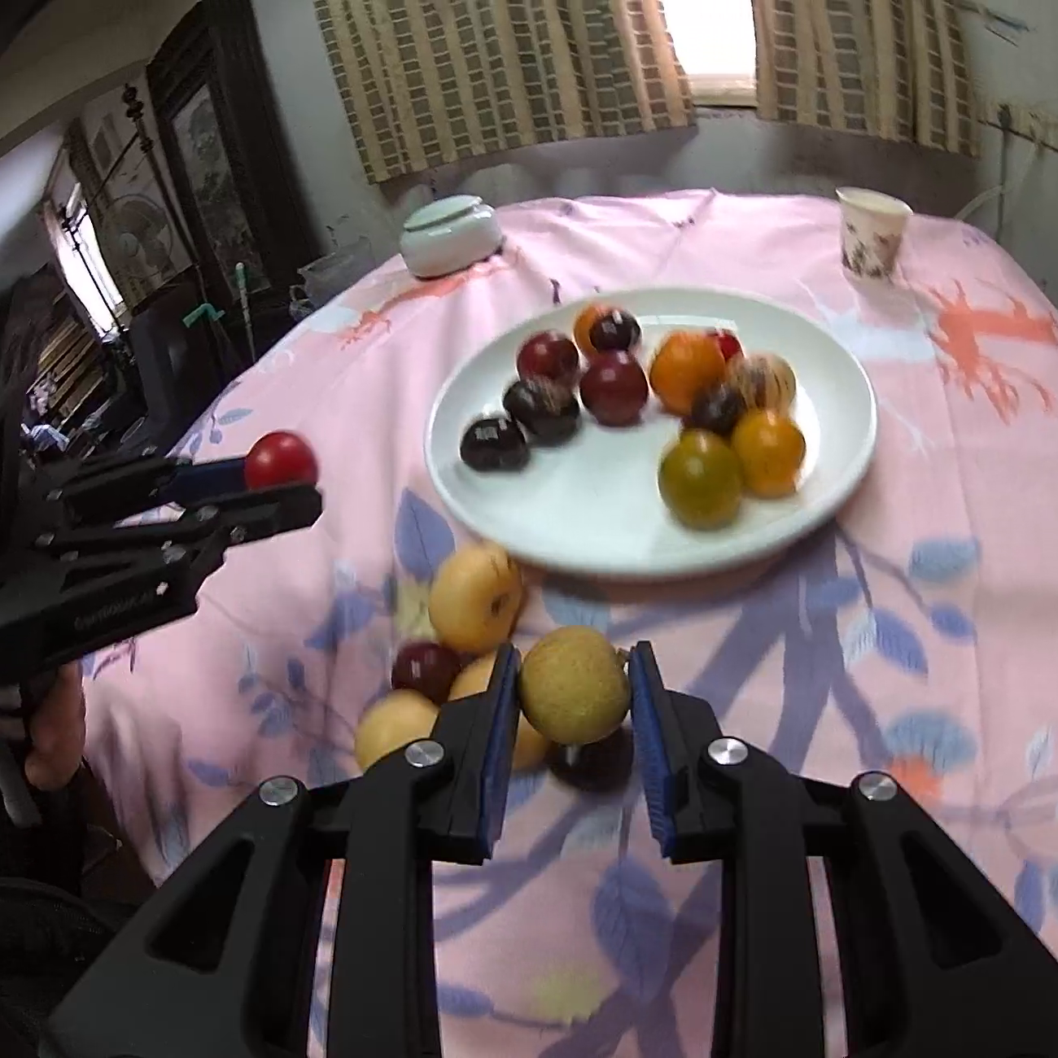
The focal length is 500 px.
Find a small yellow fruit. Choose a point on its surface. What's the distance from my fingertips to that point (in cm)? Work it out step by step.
Where the fingertips would meet: pixel (581, 670), depth ≈ 12.9 cm
Small yellow fruit: pixel (478, 589), depth ≈ 19.7 cm
Ahead = object depth − fingertip depth = 19.7 − 12.9 = 6.8 cm
Right of the fingertips ≈ -4.1 cm
Down from the fingertips ≈ -1.3 cm
Straight-line distance = √(ahead² + right² + down²) = √(6.8² + (-4.1)² + (-1.3)²) = 8.0 cm
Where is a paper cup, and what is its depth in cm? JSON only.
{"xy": [876, 218], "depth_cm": 31.2}
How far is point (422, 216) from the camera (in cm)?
53.1
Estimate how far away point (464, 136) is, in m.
0.972
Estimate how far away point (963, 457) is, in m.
0.218
